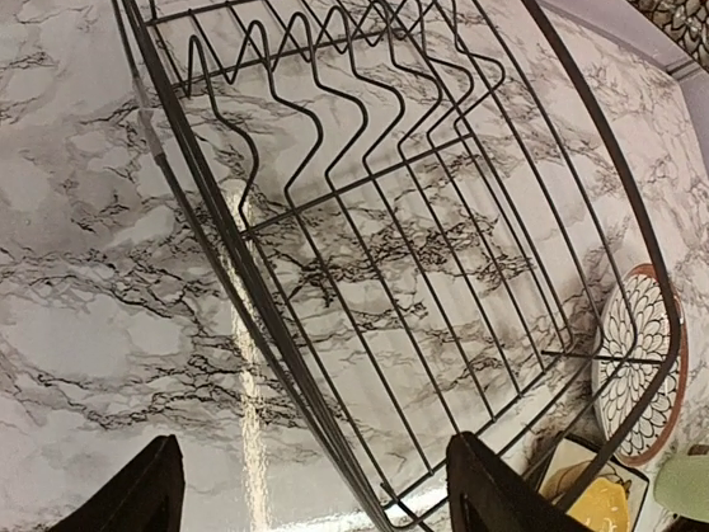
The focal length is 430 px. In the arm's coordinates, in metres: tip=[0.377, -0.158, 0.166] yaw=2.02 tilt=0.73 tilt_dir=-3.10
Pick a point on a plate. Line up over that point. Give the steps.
Plate: pixel (625, 389)
Going straight down, the gripper lands at: (227, 389)
Offset right in the image ≈ 0.384 m
Offset up in the image ≈ -0.046 m
Image right, in the arm's axes = (cos(yaw), sin(yaw)) = (cos(2.02), sin(2.02)) = (-0.434, 0.901)
Image up, in the arm's axes = (-sin(yaw), cos(yaw)) = (-0.901, -0.434)
Move = offset right × image right + offset up × image up = 0.384 × (-0.434, 0.901) + (-0.046) × (-0.901, -0.434) = (-0.125, 0.366) m
Target = tip + move = (0.377, -0.158) + (-0.125, 0.366) = (0.252, 0.208) m
Length of the move = √((-0.125)² + 0.366²) = 0.387 m
Lined up already (within 0.02 m)? 0.387 ≥ 0.02, so no
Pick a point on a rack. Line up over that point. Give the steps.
Rack: pixel (357, 144)
Going straight down, the gripper lands at: (227, 389)
Offset right in the image ≈ 0.088 m
Offset up in the image ≈ 0.165 m
Image right, in the arm's axes = (cos(yaw), sin(yaw)) = (cos(2.02), sin(2.02)) = (-0.434, 0.901)
Image up, in the arm's axes = (-sin(yaw), cos(yaw)) = (-0.901, -0.434)
Move = offset right × image right + offset up × image up = 0.088 × (-0.434, 0.901) + 0.165 × (-0.901, -0.434) = (-0.187, 0.008) m
Target = tip + move = (0.377, -0.158) + (-0.187, 0.008) = (0.190, -0.150) m
Length of the move = √((-0.187)² + 0.008²) = 0.187 m
Lined up already (within 0.02 m)? 0.187 ≥ 0.02, so no
